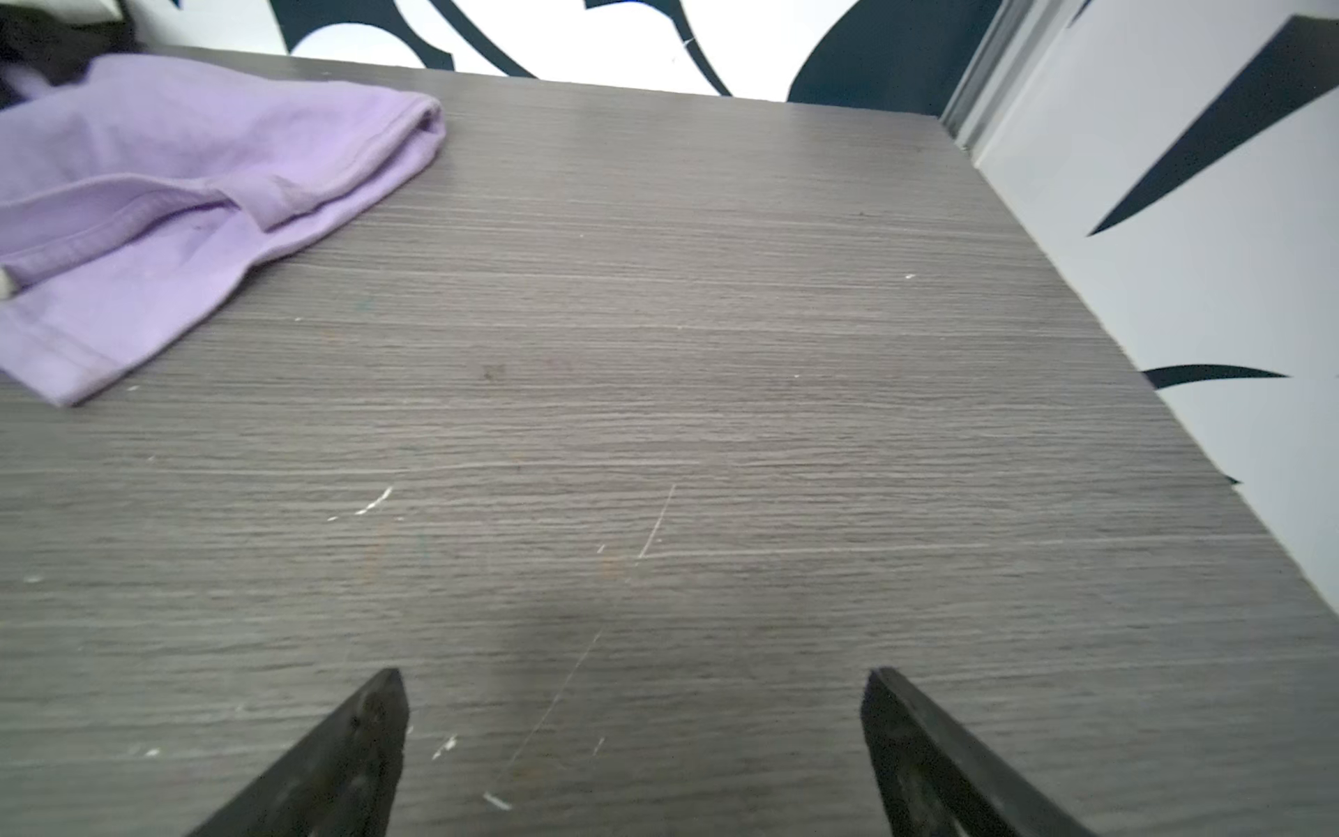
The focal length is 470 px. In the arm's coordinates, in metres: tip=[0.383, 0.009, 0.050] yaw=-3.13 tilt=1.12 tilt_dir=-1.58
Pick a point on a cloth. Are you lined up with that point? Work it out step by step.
Cloth: at (178, 169)
Where the gripper would land, going straight down: (628, 719)
Gap right in the image: about -0.208 m
Gap up in the image: about 0.198 m
Image right, in the arm's axes = (cos(yaw), sin(yaw)) = (cos(-3.13), sin(-3.13)) = (-1.000, -0.012)
Image up, in the arm's axes = (-sin(yaw), cos(yaw)) = (0.012, -1.000)
Move = gap right * image right + gap up * image up = -0.208 * (-1.000, -0.012) + 0.198 * (0.012, -1.000) = (0.210, -0.196) m
Target = tip + move = (0.383, 0.009) + (0.210, -0.196) = (0.593, -0.187) m
Length of the move = sqrt(0.210^2 + (-0.196)^2) = 0.287 m
Lined up (within 0.02 m)? 0.287 >= 0.02, so no
